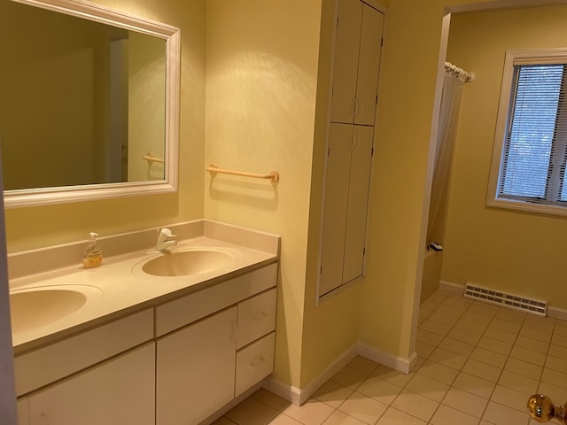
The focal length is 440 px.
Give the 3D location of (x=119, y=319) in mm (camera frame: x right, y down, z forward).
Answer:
(-585, 380, 1565)

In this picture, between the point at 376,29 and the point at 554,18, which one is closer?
the point at 376,29

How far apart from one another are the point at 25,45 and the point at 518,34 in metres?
3.60

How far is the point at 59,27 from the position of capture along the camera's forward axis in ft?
6.03

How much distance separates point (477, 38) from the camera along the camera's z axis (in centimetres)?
379

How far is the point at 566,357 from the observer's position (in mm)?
3059

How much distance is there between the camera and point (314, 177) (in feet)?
7.13

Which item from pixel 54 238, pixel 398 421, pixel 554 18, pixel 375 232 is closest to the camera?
pixel 54 238

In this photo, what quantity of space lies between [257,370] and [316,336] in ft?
1.24

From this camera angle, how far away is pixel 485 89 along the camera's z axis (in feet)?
12.5

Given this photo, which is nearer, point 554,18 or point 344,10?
point 344,10

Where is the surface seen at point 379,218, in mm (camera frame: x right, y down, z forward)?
(601, 36, 2748)

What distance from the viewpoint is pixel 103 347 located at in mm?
1531

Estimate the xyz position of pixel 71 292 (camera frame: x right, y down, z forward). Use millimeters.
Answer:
(-825, 312, 1709)

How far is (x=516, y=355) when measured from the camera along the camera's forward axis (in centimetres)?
304

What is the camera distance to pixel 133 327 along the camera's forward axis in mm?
1624

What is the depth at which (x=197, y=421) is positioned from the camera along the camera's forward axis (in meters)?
2.00

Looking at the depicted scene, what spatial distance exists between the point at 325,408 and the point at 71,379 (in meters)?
1.39

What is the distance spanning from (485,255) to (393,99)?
211 centimetres

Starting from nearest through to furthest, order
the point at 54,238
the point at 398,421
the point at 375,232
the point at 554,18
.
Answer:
1. the point at 54,238
2. the point at 398,421
3. the point at 375,232
4. the point at 554,18

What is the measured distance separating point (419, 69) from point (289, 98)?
33.3 inches

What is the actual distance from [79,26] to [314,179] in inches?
49.2

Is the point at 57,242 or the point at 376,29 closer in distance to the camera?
the point at 57,242
